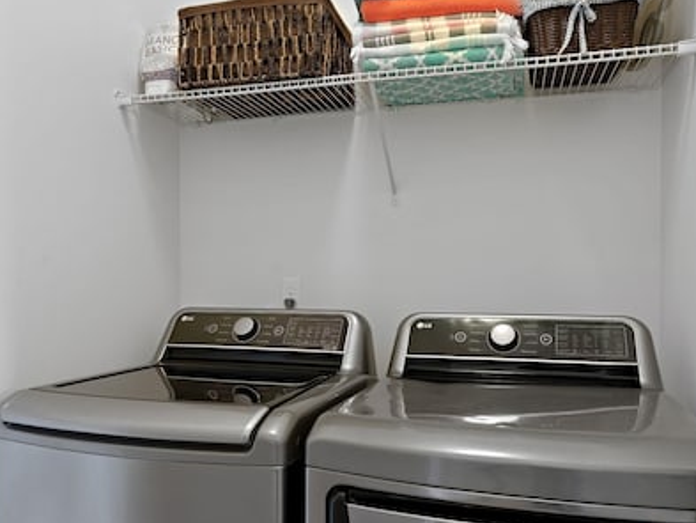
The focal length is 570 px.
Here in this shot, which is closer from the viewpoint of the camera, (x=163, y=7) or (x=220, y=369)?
(x=220, y=369)

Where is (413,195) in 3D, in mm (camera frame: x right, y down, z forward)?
(202, -197, 1729)

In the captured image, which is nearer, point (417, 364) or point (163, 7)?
point (417, 364)

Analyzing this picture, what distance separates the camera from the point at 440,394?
46.3 inches

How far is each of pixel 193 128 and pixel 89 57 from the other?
1.51 feet

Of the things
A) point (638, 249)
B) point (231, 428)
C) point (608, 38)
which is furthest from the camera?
point (638, 249)

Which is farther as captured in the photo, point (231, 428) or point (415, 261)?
point (415, 261)

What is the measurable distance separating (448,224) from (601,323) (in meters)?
0.54

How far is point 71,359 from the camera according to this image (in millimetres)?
1445

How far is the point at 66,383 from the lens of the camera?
4.10 feet

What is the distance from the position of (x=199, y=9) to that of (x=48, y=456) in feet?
3.78

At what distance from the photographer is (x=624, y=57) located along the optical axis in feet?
4.16

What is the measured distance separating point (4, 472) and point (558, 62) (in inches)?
57.0

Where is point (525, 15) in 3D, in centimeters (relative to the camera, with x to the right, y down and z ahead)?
(42, -58, 135)

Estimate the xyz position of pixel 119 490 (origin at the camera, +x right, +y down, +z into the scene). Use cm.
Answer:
(-40, 41, 102)

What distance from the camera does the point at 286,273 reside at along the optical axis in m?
1.85

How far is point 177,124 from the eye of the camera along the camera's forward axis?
6.42ft

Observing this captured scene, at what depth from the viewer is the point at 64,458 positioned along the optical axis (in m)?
1.07

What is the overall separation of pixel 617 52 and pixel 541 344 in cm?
69

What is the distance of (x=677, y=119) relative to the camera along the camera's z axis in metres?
1.33

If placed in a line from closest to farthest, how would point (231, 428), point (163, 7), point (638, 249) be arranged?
point (231, 428)
point (638, 249)
point (163, 7)

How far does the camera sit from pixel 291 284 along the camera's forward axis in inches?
72.3

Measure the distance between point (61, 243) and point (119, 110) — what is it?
450mm
